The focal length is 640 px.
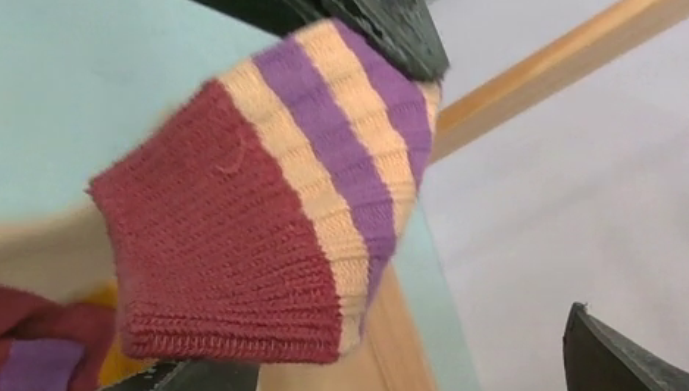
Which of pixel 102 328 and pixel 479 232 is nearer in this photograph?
pixel 102 328

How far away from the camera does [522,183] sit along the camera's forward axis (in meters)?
0.77

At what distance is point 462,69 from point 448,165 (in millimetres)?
132

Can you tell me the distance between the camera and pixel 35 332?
1.132ft

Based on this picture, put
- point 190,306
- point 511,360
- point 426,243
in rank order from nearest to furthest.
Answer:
point 190,306
point 511,360
point 426,243

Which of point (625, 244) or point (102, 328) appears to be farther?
point (625, 244)

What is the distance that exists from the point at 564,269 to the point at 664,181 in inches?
5.83

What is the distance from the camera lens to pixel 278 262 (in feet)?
0.43

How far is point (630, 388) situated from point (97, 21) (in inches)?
22.47

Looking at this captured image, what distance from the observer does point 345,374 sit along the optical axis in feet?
1.90

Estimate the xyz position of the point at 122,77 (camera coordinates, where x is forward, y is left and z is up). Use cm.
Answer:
(56.7, 18.4, 9.7)

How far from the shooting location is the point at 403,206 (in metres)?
0.15

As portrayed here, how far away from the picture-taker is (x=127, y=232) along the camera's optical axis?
5.45 inches

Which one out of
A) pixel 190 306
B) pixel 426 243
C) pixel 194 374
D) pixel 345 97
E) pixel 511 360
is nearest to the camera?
pixel 194 374

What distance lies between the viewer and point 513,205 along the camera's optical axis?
77.7 centimetres

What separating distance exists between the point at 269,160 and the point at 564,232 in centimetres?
65.1

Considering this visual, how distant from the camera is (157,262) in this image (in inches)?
5.25

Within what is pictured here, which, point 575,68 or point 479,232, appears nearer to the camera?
point 575,68

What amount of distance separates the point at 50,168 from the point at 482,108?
1.004 feet

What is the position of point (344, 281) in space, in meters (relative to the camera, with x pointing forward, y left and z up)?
(0.132, 0.000, -0.018)

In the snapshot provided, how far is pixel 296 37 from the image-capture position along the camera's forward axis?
153 millimetres

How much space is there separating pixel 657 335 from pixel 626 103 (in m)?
0.27

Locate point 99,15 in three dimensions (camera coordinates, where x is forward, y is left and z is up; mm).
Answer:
(582, 207, 152)
